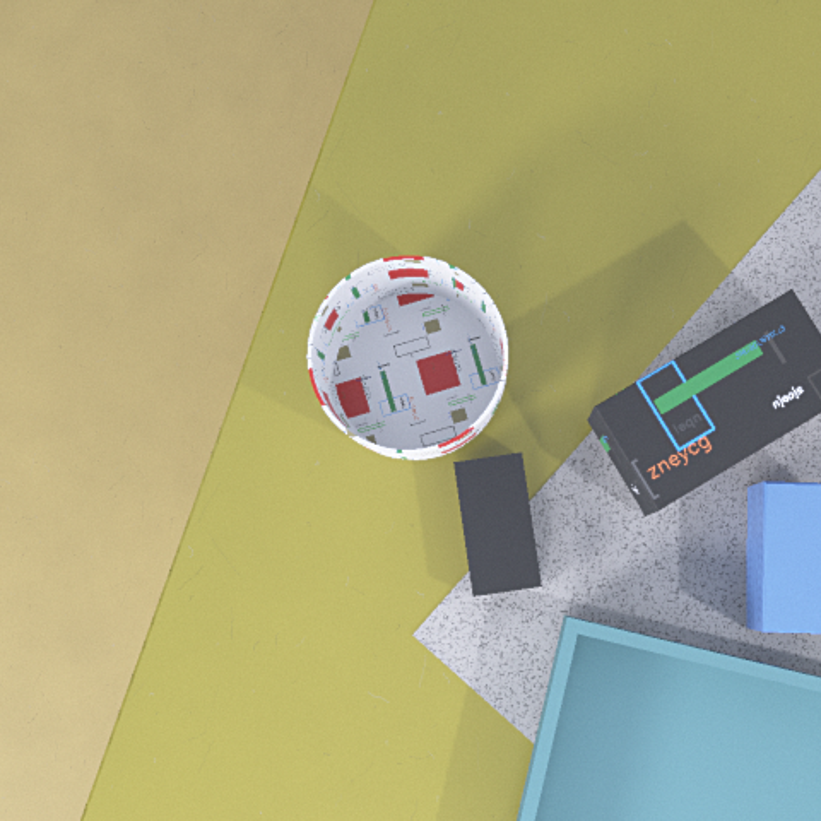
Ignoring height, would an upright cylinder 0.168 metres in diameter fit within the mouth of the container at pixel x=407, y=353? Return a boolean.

false

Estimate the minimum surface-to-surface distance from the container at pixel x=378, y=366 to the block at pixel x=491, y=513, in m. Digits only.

0.006

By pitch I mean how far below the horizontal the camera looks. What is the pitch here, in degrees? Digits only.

82

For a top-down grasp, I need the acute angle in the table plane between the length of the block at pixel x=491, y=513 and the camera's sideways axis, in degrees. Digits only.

82

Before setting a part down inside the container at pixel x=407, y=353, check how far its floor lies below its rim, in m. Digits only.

0.070

